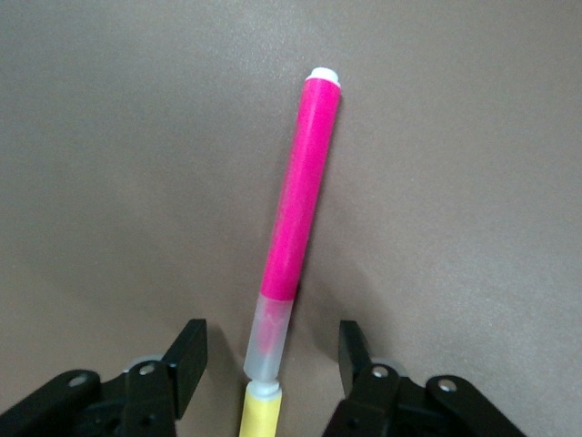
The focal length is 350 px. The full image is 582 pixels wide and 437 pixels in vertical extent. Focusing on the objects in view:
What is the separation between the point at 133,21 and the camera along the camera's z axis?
16.5 cm

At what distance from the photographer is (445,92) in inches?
5.67

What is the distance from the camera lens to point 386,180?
14.7cm

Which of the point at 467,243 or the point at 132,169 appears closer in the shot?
the point at 467,243

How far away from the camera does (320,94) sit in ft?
0.46

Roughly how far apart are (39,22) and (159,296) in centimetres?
14.7

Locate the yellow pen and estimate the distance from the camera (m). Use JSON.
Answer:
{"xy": [258, 414], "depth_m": 0.147}

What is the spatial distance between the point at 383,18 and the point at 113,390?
0.562 ft

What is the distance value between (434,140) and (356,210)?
4.3cm

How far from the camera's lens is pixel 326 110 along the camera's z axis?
14.1 cm

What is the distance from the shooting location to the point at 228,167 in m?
0.16

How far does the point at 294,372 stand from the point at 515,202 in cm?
11.6

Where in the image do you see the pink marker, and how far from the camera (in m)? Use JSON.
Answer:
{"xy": [299, 197], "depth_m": 0.141}

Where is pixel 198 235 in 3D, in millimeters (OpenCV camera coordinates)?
(-43, 6, 160)

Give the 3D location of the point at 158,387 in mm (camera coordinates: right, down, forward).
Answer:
(-41, 50, 106)

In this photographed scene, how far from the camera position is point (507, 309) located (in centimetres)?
14.0

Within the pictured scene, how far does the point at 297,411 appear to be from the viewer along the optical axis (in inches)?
6.00

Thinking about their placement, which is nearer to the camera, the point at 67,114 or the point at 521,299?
the point at 521,299
